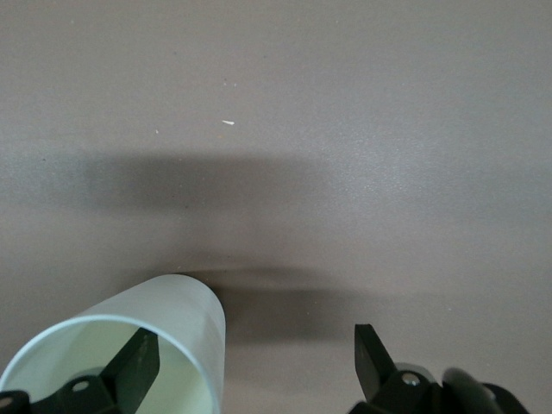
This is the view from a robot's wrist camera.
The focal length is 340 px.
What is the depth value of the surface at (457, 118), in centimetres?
Approx. 18.0 centimetres.

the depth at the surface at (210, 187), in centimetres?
Approx. 18.4 centimetres.

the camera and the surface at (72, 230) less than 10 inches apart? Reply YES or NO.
YES.

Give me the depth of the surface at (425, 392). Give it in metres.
Approx. 0.097 metres.

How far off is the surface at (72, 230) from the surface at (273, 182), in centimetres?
Approx. 11.6 centimetres.

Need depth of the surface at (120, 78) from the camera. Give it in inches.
Approx. 7.0 inches.

